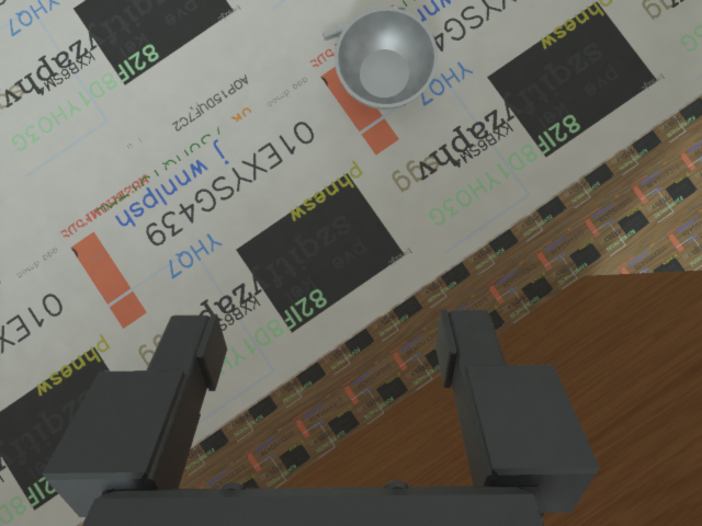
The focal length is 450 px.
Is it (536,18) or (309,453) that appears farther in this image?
(309,453)

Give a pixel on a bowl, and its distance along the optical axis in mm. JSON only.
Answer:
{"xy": [386, 58], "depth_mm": 416}

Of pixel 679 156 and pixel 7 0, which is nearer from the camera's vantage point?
pixel 7 0

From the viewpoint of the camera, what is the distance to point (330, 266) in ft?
1.349

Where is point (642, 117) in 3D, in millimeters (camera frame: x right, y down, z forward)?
(268, -134, 411)

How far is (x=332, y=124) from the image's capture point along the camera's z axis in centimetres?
41.8

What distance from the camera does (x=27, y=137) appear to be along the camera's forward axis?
0.425 m

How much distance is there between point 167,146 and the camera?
0.421 m

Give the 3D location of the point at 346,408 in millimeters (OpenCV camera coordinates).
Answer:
(-13, 382, 1174)

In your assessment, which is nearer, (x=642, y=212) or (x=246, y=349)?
(x=246, y=349)

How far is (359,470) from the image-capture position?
919 mm

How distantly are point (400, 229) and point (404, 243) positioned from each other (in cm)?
1.3

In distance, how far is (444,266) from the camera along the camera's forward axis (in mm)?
409

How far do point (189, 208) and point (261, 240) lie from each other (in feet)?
0.245

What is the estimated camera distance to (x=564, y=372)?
74.4 cm

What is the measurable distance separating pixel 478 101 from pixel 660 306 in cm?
55.7

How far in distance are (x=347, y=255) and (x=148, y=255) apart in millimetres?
185

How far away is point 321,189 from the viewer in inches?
16.35
